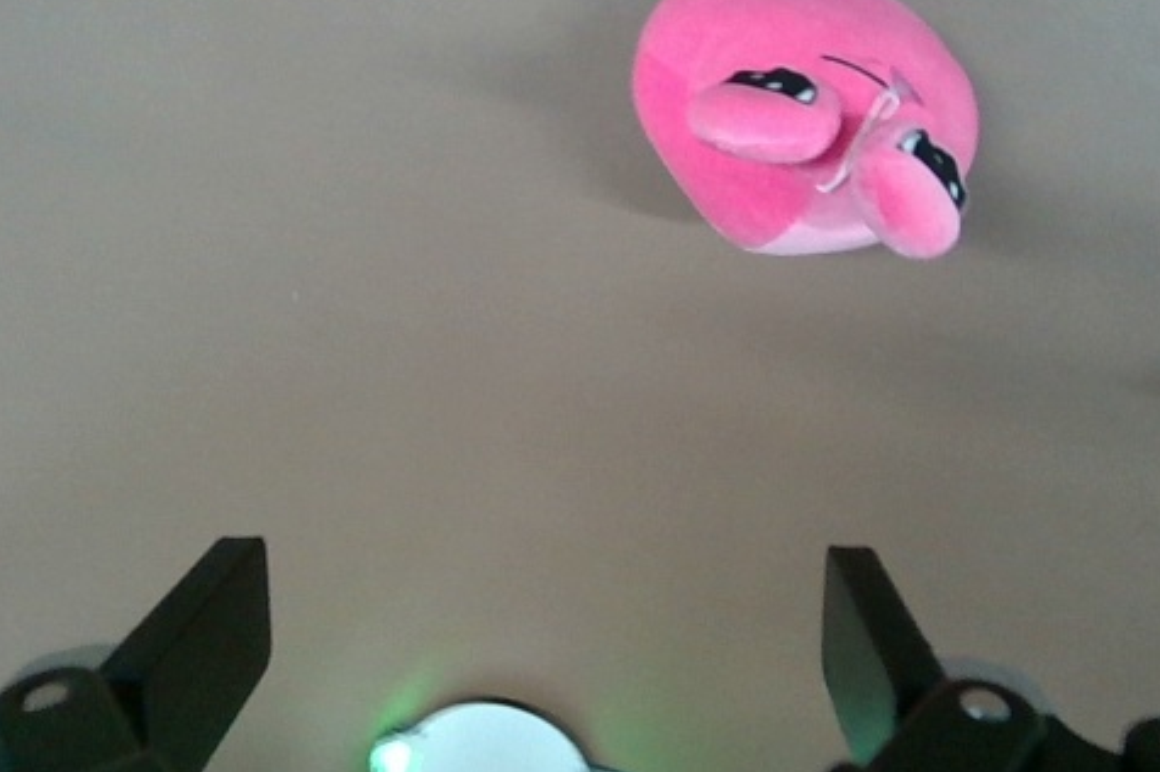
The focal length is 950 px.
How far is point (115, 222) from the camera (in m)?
0.62
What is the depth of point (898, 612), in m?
0.13
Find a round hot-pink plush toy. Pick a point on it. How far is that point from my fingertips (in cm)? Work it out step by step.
Where the fingertips would meet: at (547, 603), depth ~ 16.4 cm
Round hot-pink plush toy: at (807, 108), depth ~ 38.2 cm
Forward = object depth - fingertip depth = 38.2 - 16.4 = 21.8 cm
Right of the fingertips ~ 9.2 cm
Down from the fingertips ~ -11.8 cm
Total distance = sqrt(forward**2 + right**2 + down**2) = sqrt(21.8**2 + 9.2**2 + (-11.8)**2) = 26.4 cm
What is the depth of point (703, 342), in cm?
60.9
